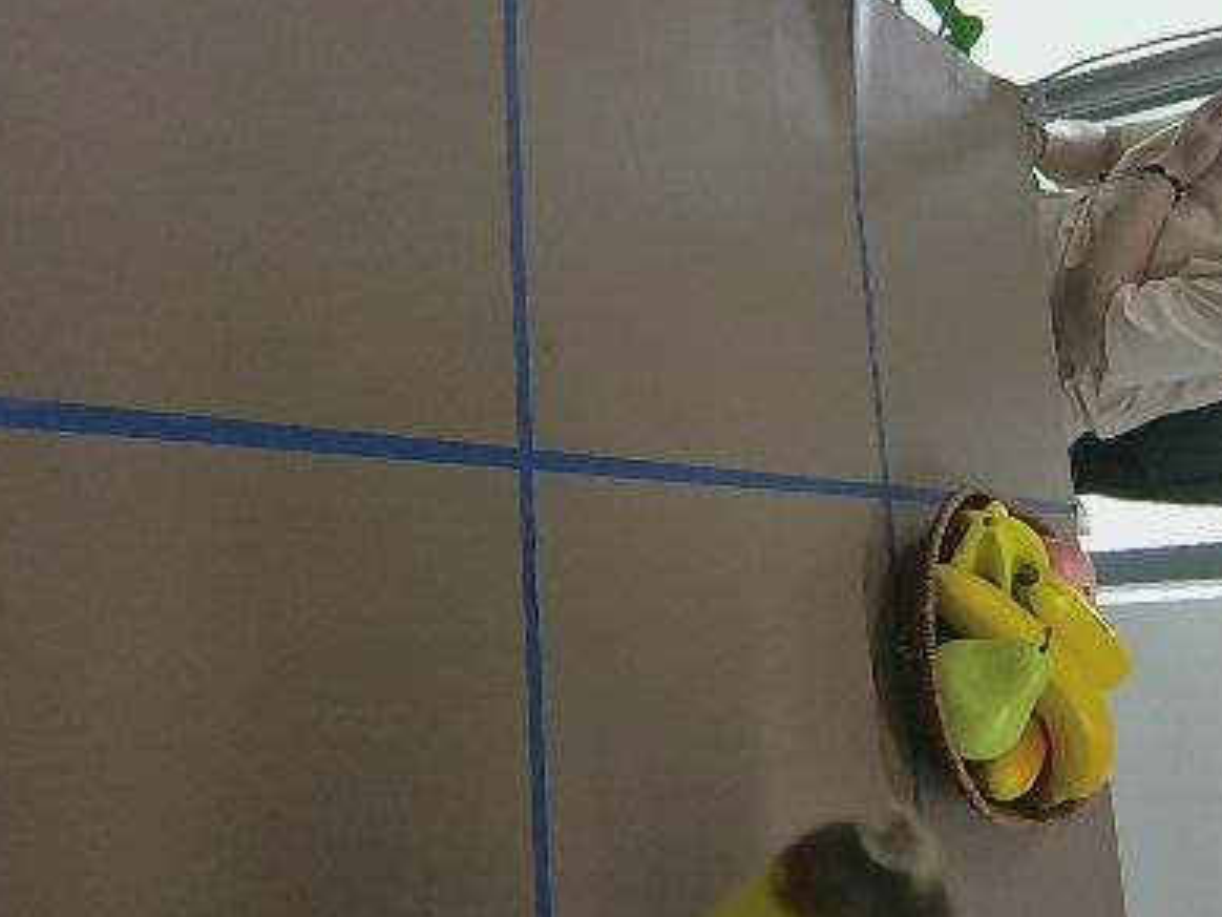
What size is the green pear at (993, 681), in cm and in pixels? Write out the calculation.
Actual size ≈ 7.4 cm
Edge pixels: (993, 641), (993, 757)
Apparent size = 757 − 641 = 116 px
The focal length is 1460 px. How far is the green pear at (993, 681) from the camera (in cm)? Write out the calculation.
Distance = focal length × actual size / apparent size = 1460 × 7.4 / 116 = 93.1 cm
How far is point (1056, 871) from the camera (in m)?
1.14
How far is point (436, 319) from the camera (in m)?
0.66
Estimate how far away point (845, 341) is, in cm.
100.4
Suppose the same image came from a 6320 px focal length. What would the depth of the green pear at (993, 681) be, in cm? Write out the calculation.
Distance = focal length × actual size / apparent size = 6320 × 7.4 / 116 = 403.2 cm
